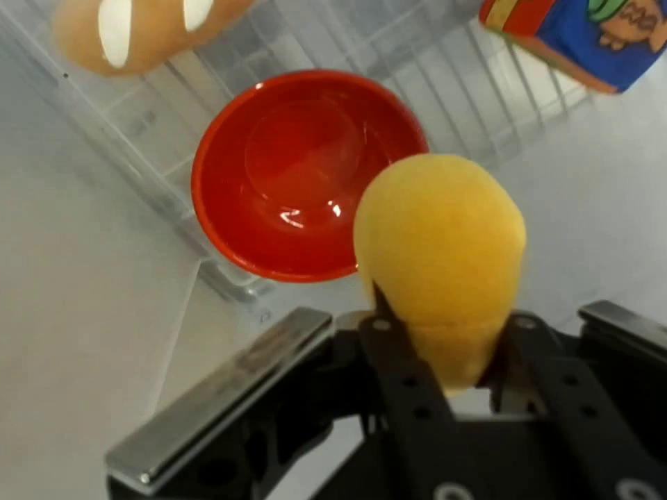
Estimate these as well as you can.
**How far off is the red bowl seen at (306, 173) from whoever took this picture? Give it in centimeters.**
The red bowl seen at (306, 173) appears at a camera distance of 37.9 centimetres.

**Relative to pixel (242, 457), how far back does pixel (533, 213) sit? Give it in centimeters.**
Pixel (533, 213) is more remote from the camera than pixel (242, 457) by 35.3 centimetres.

**how far away is pixel (171, 165) from the camera in this shot
Give it in centimeters.**
The distance between the camera and pixel (171, 165) comes out to 37.8 centimetres.

